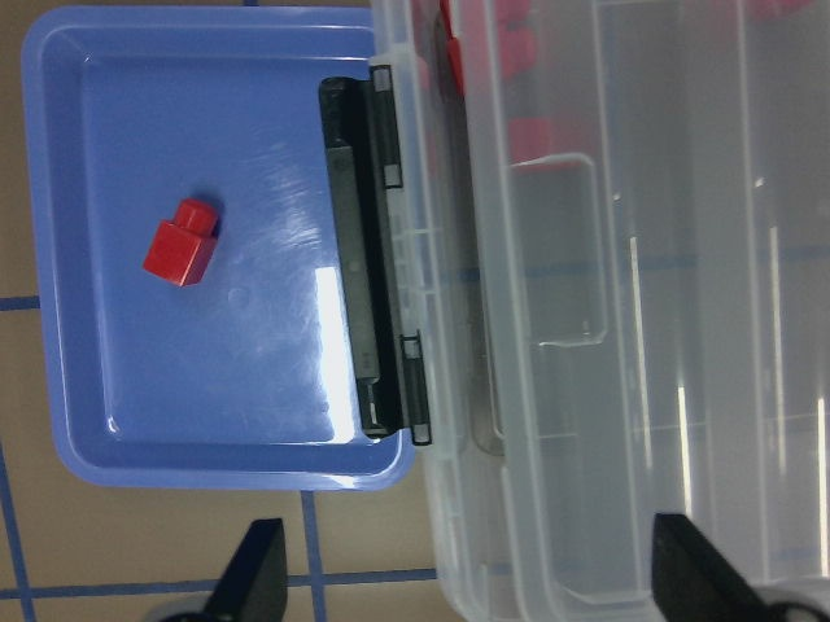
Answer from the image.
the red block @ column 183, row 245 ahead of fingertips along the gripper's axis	262 mm.
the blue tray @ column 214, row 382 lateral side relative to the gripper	Left.
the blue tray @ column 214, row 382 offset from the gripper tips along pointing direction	296 mm.
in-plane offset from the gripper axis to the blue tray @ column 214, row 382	170 mm left, then 29 mm down.
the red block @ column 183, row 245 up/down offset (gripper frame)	75 mm up.
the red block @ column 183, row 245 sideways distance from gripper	176 mm left.
